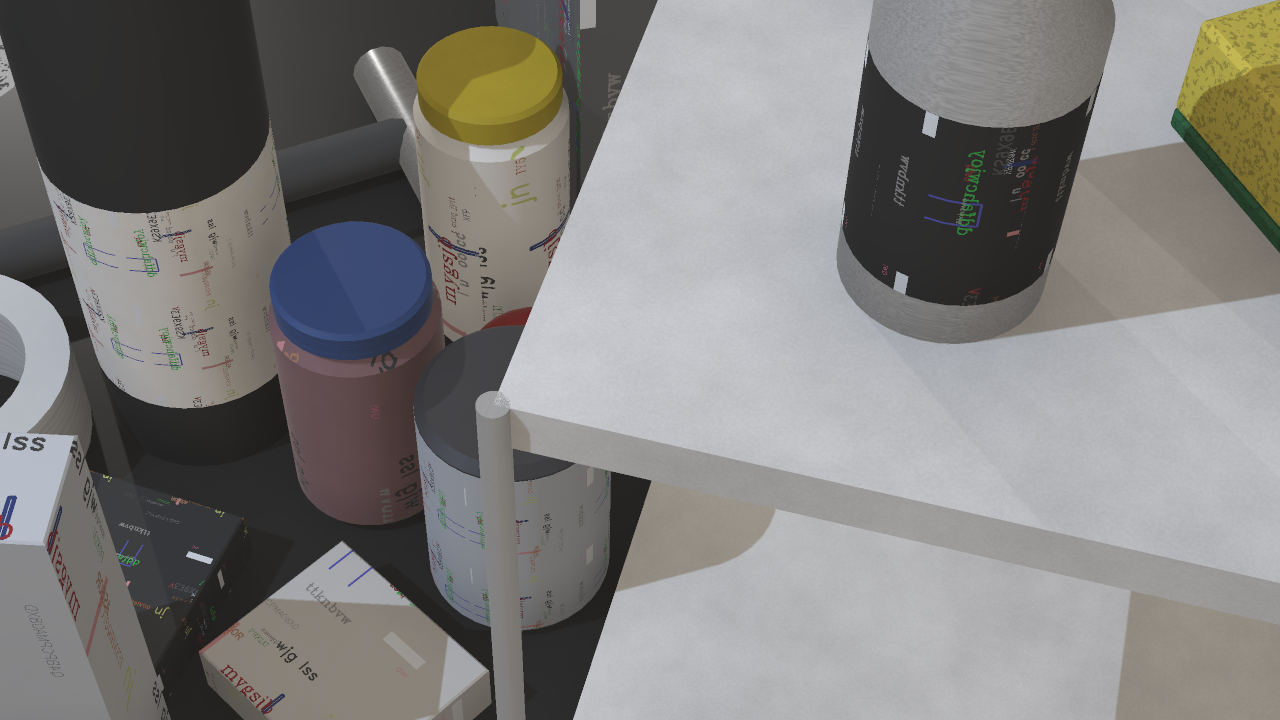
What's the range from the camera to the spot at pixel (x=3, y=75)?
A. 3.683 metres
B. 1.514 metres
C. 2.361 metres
C. 2.361 metres
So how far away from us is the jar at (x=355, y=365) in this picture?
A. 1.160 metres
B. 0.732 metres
B. 0.732 metres
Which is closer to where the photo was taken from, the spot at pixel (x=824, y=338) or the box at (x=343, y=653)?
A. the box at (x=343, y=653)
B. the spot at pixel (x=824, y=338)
B. the spot at pixel (x=824, y=338)
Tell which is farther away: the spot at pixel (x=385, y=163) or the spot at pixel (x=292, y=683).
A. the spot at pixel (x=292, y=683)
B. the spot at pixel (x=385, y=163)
B. the spot at pixel (x=385, y=163)
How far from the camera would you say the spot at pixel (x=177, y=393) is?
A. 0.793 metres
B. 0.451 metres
A. 0.793 metres
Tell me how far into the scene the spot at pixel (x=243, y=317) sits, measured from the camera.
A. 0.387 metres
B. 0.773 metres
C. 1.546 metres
B. 0.773 metres
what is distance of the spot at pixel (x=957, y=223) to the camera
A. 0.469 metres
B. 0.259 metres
A. 0.469 metres
